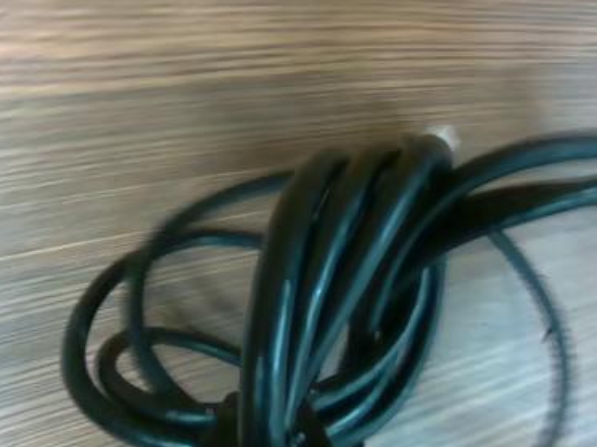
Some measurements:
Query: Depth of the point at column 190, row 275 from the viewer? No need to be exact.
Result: approx. 18 cm
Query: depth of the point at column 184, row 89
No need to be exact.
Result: approx. 17 cm
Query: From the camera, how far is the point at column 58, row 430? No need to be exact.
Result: approx. 16 cm
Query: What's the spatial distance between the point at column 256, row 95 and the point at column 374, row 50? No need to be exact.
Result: approx. 5 cm
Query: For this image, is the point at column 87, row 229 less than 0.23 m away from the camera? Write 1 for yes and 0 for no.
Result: 1
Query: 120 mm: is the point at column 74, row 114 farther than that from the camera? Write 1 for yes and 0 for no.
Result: 1
